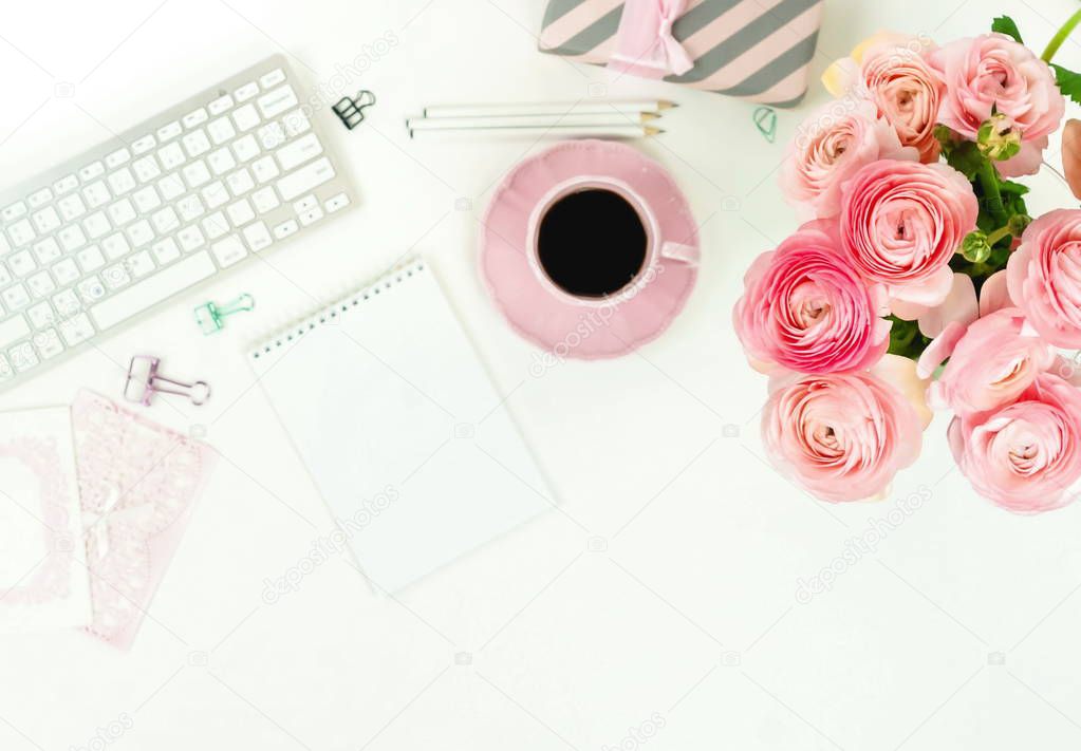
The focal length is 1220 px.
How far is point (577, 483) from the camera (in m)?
0.903
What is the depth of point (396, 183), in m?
0.885
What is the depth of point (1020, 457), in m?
0.624
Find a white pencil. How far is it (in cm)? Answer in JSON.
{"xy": [547, 108], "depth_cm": 87.5}
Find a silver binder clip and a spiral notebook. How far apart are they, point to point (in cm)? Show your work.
Silver binder clip: pixel (153, 381), depth ≈ 89.0 cm
Spiral notebook: pixel (402, 428), depth ≈ 89.1 cm
Gap across the image ≈ 18.4 cm
Depth gap = 89.1 - 89.0 = 0.1 cm
Straight-line distance = √(gap across the image² + depth gap²) = √(18.4² + 0.1²) = 18.4 cm
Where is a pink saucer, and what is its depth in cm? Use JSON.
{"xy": [566, 310], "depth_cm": 86.4}
